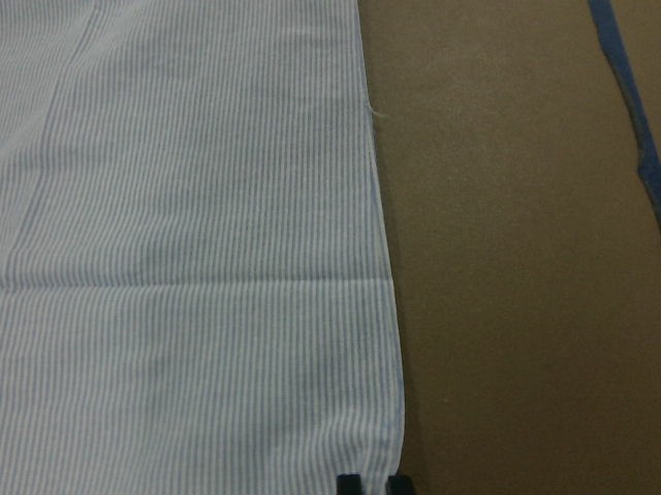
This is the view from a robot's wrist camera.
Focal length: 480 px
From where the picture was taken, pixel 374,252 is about nineteen centimetres away.
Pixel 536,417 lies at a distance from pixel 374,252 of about eight centimetres.
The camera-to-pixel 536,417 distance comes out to sixteen centimetres.
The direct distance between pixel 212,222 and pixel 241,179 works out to two centimetres.
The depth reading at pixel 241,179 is twenty-one centimetres.
